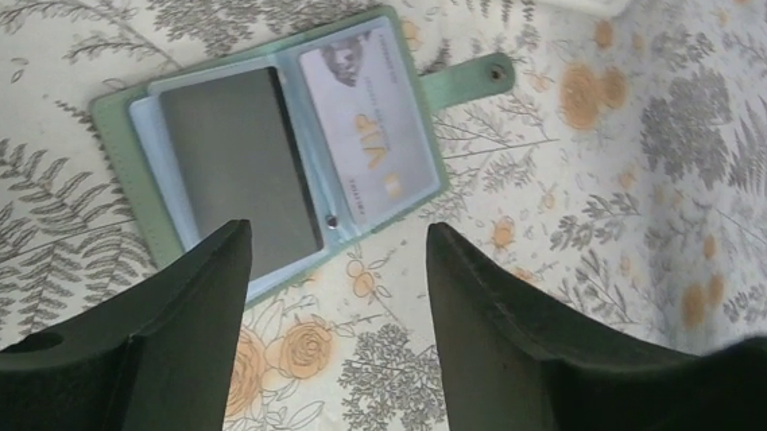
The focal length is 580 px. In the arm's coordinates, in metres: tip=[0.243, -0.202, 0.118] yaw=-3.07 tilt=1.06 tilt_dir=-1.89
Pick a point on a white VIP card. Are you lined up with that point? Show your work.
White VIP card: at (355, 70)
Where the gripper would land if it went straight down: (193, 216)
Offset right in the image ≈ 0.073 m
Offset up in the image ≈ 0.068 m
Image right, in the arm's axes = (cos(yaw), sin(yaw)) = (cos(-3.07), sin(-3.07)) = (-0.997, -0.072)
Image up, in the arm's axes = (-sin(yaw), cos(yaw)) = (0.072, -0.997)
Move = offset right · image right + offset up · image up = 0.073 · (-0.997, -0.072) + 0.068 · (0.072, -0.997) = (-0.068, -0.073) m
Goal = tip + move = (0.243, -0.202) + (-0.068, -0.073) = (0.175, -0.275) m
Distance to move = √((-0.068)² + (-0.073)²) = 0.100 m
Lined up (within 0.02 m)? 0.100 ≥ 0.02, so no
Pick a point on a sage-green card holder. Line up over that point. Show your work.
Sage-green card holder: at (279, 138)
Where the gripper would land if it went straight down: (193, 216)
Offset right in the image ≈ 0.032 m
Offset up in the image ≈ 0.034 m
Image right, in the arm's axes = (cos(yaw), sin(yaw)) = (cos(-3.07), sin(-3.07)) = (-0.997, -0.072)
Image up, in the arm's axes = (-sin(yaw), cos(yaw)) = (0.072, -0.997)
Move = offset right · image right + offset up · image up = 0.032 · (-0.997, -0.072) + 0.034 · (0.072, -0.997) = (-0.029, -0.036) m
Goal = tip + move = (0.243, -0.202) + (-0.029, -0.036) = (0.214, -0.238) m
Distance to move = √((-0.029)² + (-0.036)²) = 0.046 m
Lined up already (within 0.02 m)? 0.046 ≥ 0.02, so no
